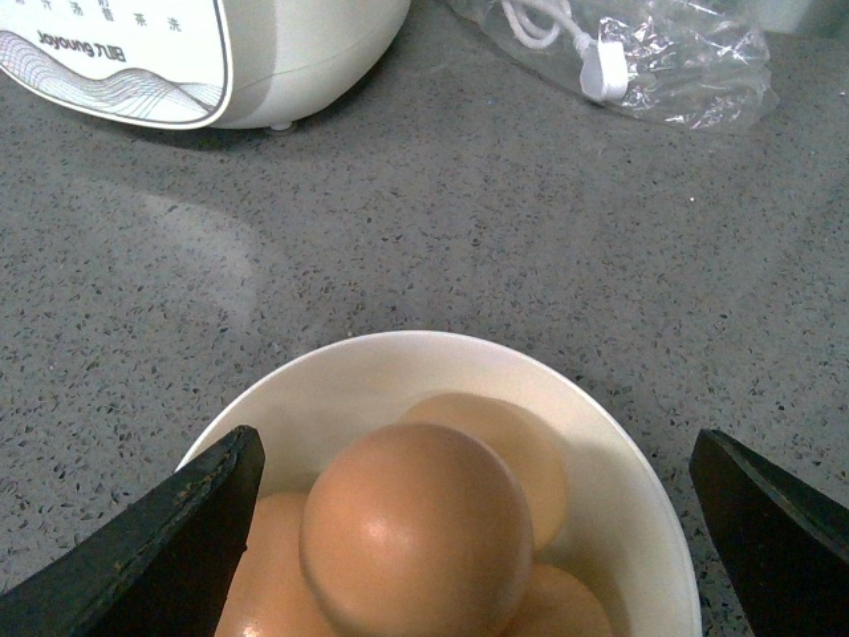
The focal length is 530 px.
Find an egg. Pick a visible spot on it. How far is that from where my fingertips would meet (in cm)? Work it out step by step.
Where the fingertips would meet: at (466, 443), depth ≈ 10.0 cm
Egg: at (417, 534), depth ≈ 8.0 cm
Ahead = object depth − fingertip depth = 8.0 − 10.0 = -2.0 cm
Right of the fingertips ≈ -0.9 cm
Down from the fingertips ≈ 0.9 cm
Straight-line distance = √(ahead² + right² + down²) = √((-2.0)² + (-0.9)² + 0.9²) = 2.4 cm
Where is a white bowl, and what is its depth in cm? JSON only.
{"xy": [624, 543], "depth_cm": 12.6}
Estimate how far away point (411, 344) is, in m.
0.144
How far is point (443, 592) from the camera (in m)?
0.081
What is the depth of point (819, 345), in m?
0.208
